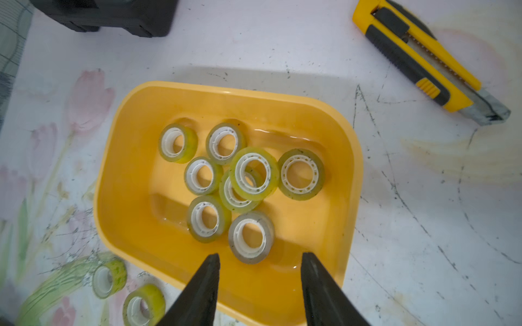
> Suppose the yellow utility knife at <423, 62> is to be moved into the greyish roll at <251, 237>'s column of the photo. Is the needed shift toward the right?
no
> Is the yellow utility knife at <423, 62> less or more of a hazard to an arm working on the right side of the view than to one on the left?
more
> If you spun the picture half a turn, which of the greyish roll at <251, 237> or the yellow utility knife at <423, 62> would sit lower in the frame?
the yellow utility knife
